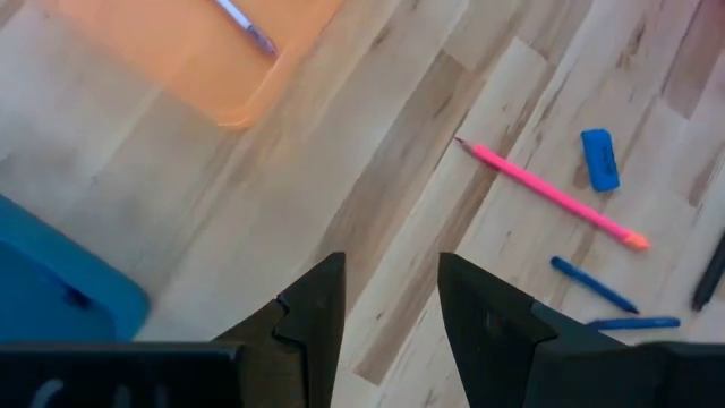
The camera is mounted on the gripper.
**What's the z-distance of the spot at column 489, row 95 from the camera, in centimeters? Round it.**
28

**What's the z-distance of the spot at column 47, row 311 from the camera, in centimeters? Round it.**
21

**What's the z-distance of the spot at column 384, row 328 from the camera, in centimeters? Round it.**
25

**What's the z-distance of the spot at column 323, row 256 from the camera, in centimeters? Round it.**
25

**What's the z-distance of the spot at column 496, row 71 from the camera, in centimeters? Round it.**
29

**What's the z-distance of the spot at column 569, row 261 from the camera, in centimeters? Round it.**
29

